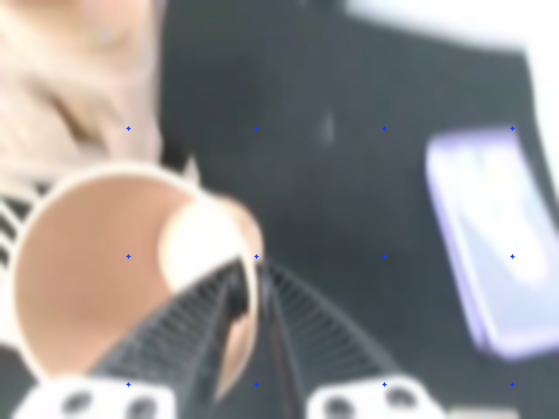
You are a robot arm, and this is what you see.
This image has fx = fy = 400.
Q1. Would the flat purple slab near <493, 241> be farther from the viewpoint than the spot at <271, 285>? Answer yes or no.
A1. yes

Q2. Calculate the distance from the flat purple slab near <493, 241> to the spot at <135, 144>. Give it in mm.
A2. approximately 356 mm

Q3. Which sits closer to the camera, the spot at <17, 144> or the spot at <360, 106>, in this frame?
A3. the spot at <17, 144>

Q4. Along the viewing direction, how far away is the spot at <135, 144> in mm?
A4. approximately 289 mm

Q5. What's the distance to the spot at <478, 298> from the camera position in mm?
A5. approximately 379 mm

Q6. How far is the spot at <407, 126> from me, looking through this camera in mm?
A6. approximately 430 mm

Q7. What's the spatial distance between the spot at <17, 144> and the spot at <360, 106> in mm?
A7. approximately 314 mm

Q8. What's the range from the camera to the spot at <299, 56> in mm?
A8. approximately 420 mm

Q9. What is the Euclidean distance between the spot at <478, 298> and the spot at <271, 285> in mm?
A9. approximately 332 mm

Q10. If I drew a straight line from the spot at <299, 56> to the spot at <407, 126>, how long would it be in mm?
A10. approximately 138 mm

